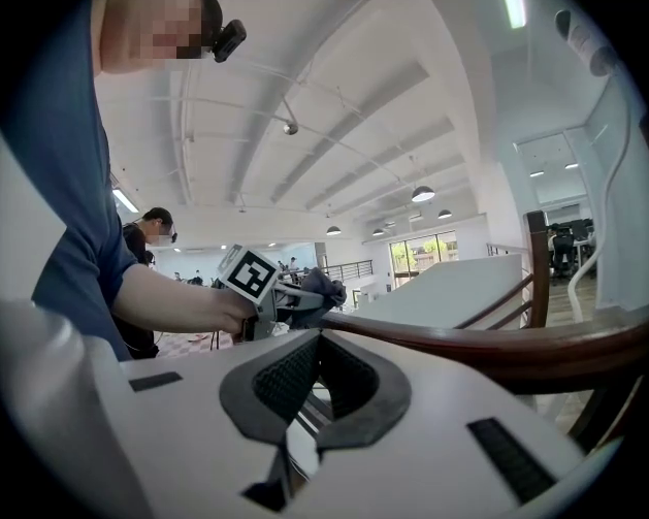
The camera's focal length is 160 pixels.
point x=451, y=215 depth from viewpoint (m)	4.442
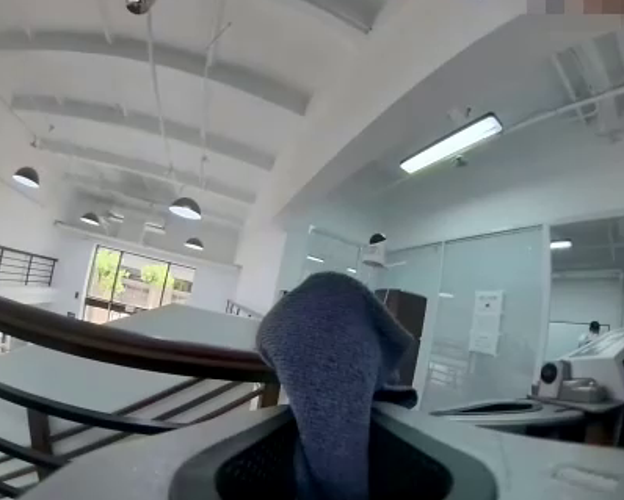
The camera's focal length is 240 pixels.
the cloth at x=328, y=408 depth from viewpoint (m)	0.076
